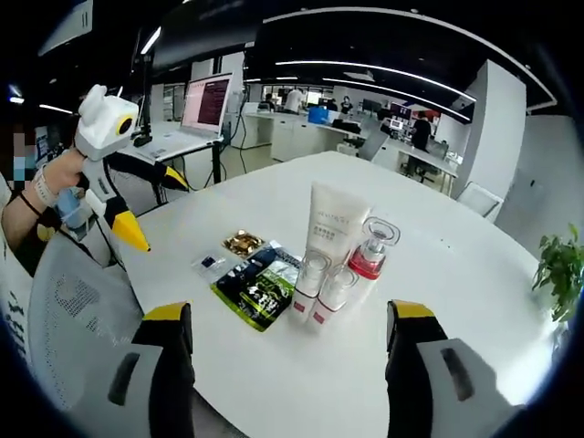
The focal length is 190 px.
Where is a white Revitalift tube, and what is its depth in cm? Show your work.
Pixel: (339, 213)
Opposite edges: (310, 219), (358, 236)
Apparent span = sqrt((358 - 310)^2 + (236 - 219)^2) = 51 px
Physical span: about 5.2 cm
Depth = focal length * physical span / apparent span = 190 * 5.2 / 51 = 19.4 cm
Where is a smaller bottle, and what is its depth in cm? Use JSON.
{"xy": [315, 264], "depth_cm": 18.8}
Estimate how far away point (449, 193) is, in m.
1.831
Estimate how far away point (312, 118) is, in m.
2.542
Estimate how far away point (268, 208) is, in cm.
49.8
